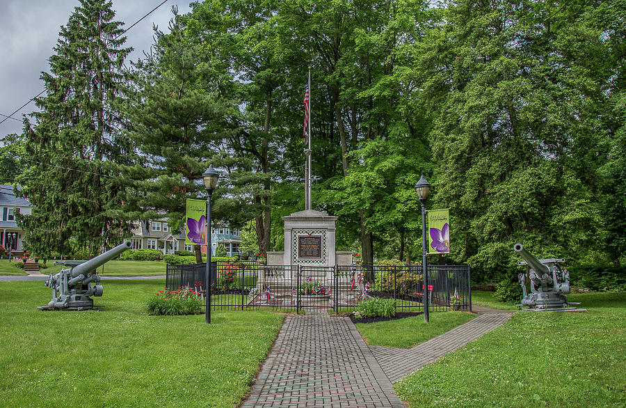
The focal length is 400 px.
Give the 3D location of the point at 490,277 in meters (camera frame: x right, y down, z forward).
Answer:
(11.98, 4.95, 27.16)

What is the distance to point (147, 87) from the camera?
2181 cm

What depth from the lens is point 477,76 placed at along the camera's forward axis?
18.2m

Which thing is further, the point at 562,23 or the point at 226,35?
the point at 226,35

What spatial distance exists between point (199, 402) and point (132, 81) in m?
23.2

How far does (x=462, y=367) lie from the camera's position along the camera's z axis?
6.54 m

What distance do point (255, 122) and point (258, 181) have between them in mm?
5623

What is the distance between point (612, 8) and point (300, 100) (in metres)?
17.8

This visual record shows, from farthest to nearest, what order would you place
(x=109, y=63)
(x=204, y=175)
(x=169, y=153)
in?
(x=109, y=63)
(x=169, y=153)
(x=204, y=175)

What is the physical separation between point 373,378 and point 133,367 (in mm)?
3776

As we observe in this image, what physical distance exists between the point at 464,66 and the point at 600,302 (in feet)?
38.3

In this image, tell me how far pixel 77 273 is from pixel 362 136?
21.2 m

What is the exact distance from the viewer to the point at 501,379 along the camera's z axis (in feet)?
19.1

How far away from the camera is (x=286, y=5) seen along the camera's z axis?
2536cm

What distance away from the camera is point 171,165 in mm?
22078

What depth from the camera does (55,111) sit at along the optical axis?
24.0m

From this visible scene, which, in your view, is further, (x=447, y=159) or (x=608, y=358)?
(x=447, y=159)

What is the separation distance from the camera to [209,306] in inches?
428

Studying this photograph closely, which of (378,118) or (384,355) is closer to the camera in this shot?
(384,355)

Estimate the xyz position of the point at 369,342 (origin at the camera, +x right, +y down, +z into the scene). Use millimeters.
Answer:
(1306, 3182, 9281)

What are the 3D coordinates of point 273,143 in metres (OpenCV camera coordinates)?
(-3.20, -4.81, 32.19)

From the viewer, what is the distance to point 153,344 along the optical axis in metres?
7.86

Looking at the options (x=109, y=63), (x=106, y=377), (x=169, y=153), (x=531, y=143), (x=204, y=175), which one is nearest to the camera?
(x=106, y=377)
